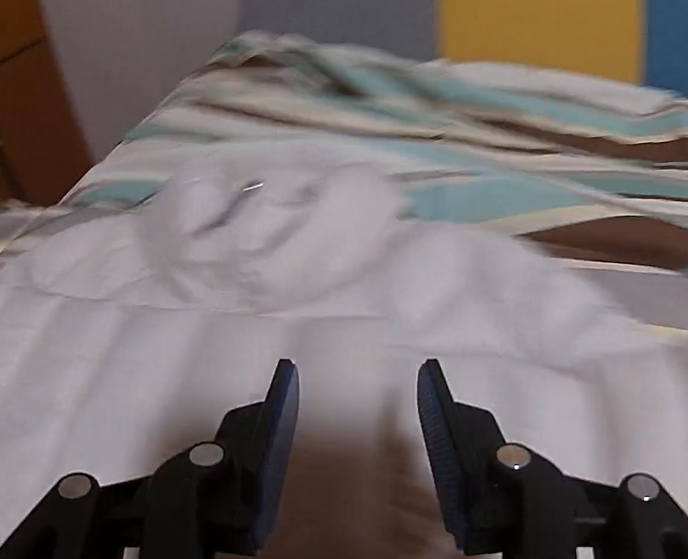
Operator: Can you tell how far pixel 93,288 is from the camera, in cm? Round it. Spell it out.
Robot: twenty-six centimetres
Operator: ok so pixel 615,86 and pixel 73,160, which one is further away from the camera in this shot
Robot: pixel 73,160
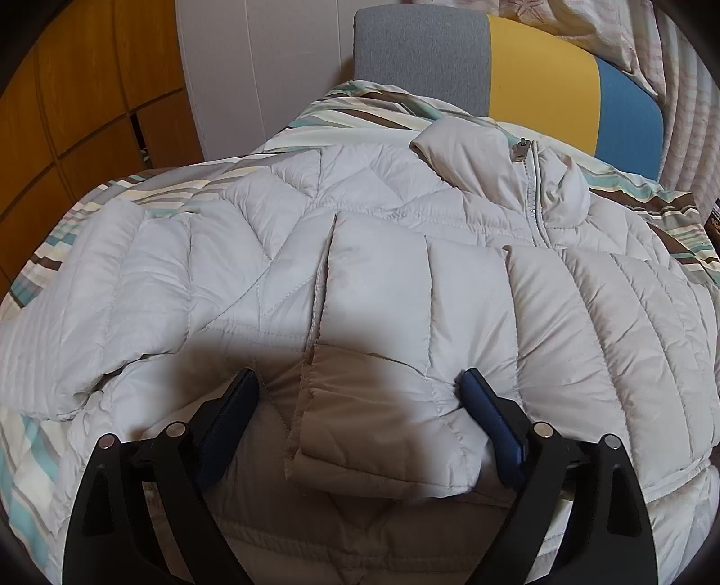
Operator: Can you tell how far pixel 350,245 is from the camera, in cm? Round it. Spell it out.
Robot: eleven centimetres
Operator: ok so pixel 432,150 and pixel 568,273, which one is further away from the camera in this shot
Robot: pixel 432,150
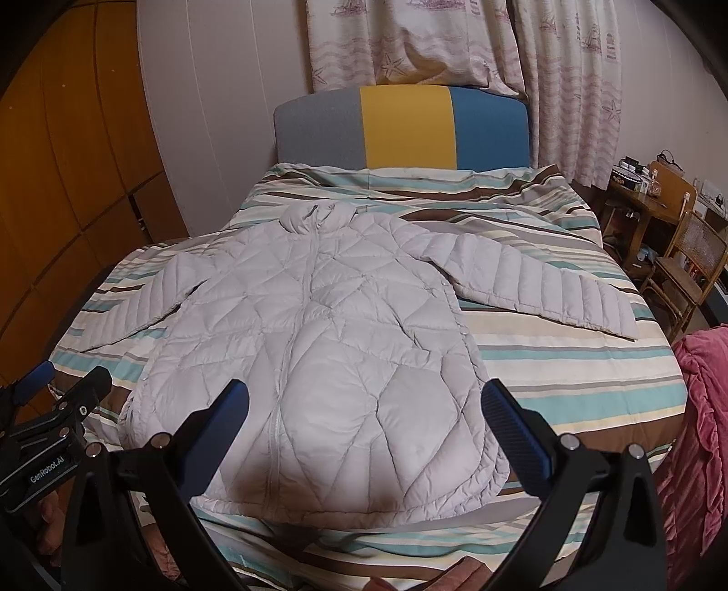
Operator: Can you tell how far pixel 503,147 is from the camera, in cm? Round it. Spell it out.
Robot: one hundred centimetres
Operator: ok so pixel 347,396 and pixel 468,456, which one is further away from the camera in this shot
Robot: pixel 347,396
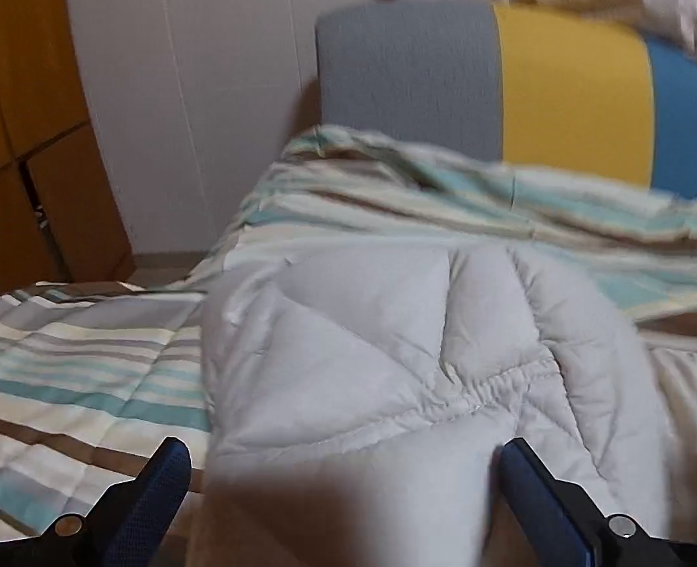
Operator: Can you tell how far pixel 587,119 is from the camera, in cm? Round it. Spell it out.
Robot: seventy-one centimetres
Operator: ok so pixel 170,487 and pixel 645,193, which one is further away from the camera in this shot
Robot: pixel 645,193
